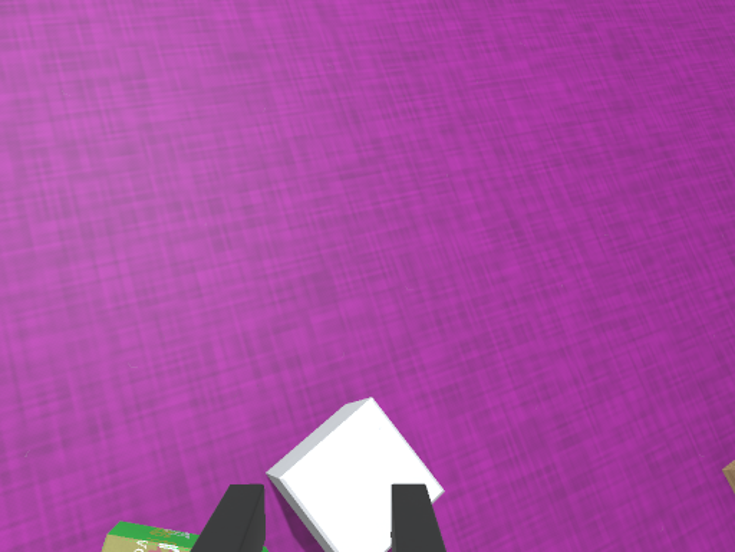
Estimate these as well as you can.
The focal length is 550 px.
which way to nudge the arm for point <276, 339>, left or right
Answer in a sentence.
Relative to my fingers, point <276, 339> is on my left.
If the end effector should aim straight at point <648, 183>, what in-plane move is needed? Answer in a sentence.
Centering the claw on point <648, 183> means moving it 21 cm right and 9 cm up.
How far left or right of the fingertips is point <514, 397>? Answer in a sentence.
Compared with the fingertips, point <514, 397> sits off to the side by 10 cm right.
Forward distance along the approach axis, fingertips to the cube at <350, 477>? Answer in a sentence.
The approach-axis offset between the TCP and the cube at <350, 477> is 9 cm.
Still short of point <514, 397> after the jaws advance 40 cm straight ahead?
No
